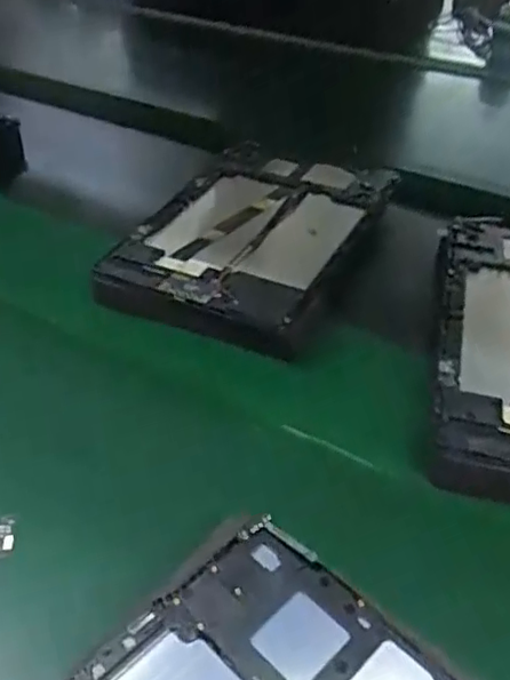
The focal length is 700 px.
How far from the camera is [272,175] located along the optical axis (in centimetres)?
59.1

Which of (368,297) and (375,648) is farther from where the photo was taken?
(368,297)

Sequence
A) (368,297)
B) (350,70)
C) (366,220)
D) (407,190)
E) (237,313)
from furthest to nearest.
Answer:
(350,70) → (407,190) → (366,220) → (368,297) → (237,313)

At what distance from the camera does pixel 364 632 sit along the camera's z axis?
28.3 cm

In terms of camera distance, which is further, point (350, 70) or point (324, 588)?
point (350, 70)

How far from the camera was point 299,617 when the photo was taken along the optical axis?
28.7 centimetres

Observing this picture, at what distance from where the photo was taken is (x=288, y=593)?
0.967ft

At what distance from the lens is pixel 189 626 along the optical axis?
279 millimetres

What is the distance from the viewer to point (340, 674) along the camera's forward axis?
0.888 ft

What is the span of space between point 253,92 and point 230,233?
56.9 centimetres

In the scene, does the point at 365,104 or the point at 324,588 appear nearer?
the point at 324,588

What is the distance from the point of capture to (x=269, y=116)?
1016mm

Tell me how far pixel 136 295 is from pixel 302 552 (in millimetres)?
225

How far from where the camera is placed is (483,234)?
525 millimetres

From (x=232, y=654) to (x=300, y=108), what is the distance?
893 mm

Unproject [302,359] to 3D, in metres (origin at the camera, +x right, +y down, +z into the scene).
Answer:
(0.031, 0.013, 0.470)

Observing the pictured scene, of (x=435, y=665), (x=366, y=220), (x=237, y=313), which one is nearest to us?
(x=435, y=665)

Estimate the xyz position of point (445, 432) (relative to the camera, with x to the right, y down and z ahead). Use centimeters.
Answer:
(9.9, 4.8, 36.9)

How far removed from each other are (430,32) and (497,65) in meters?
0.174

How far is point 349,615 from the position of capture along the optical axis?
0.288 m

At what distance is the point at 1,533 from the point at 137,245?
0.239 metres

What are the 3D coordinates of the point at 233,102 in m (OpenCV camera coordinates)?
(-0.031, -0.344, 1.008)

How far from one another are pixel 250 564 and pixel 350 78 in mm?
888
